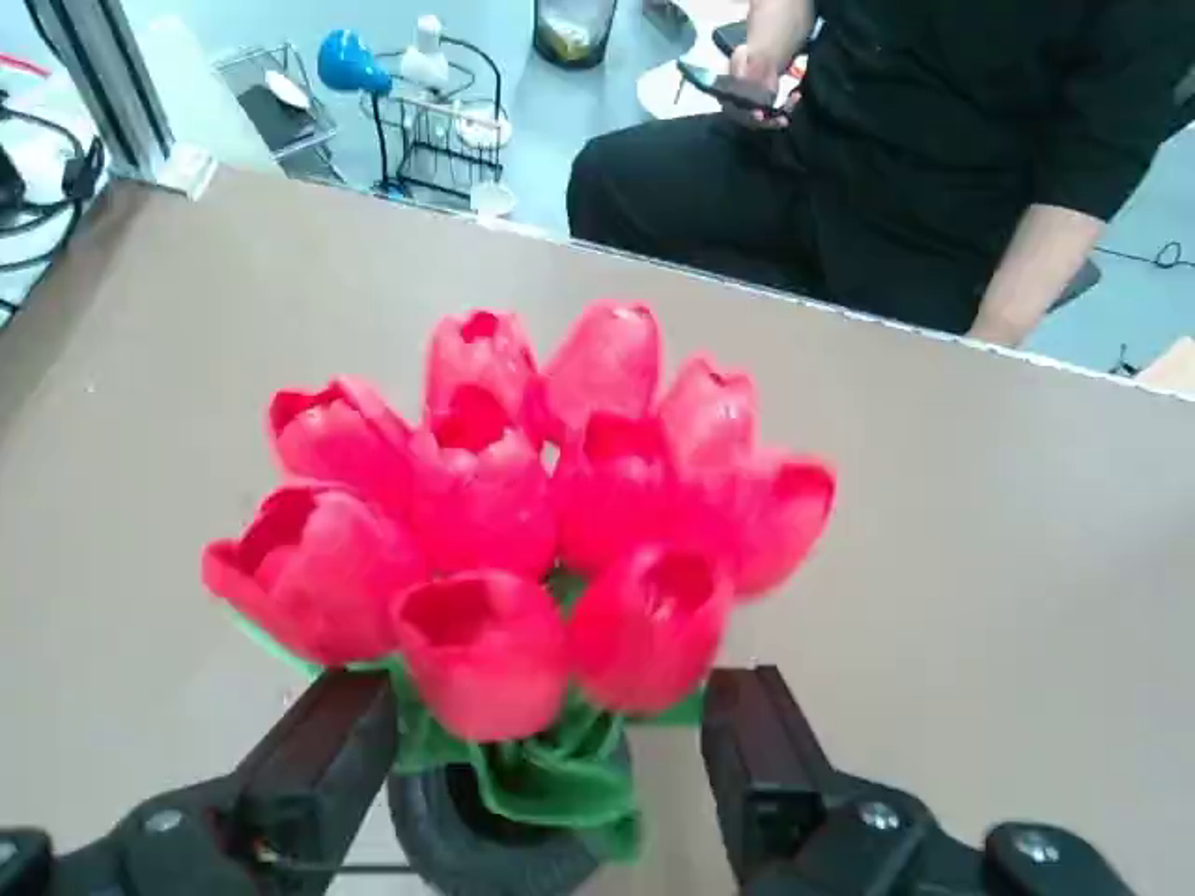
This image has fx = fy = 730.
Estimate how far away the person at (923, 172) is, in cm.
98.5
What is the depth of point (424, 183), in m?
1.79
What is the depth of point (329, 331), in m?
0.57
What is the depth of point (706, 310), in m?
0.65
